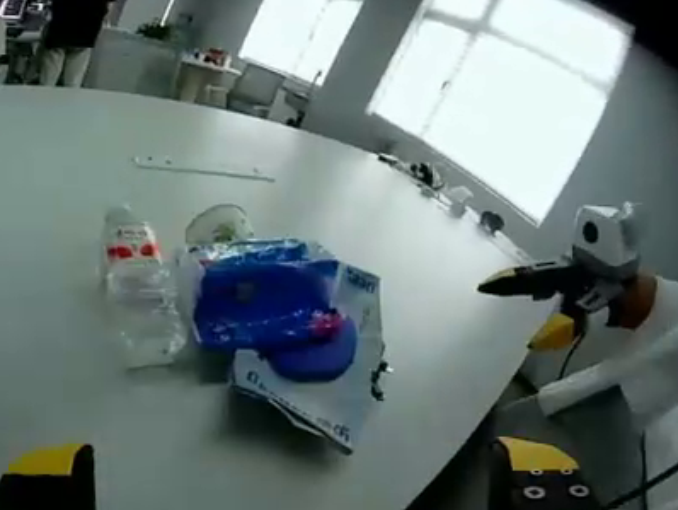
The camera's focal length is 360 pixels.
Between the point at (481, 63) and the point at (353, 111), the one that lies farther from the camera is the point at (353, 111).
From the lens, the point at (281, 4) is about 3.67 metres away.
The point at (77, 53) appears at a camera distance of 1.76 metres.
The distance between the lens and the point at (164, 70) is 1.42 metres.
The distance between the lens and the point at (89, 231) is 0.32 metres.
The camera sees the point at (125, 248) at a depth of 0.25 metres.
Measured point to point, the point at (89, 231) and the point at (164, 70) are 1.50 metres apart.
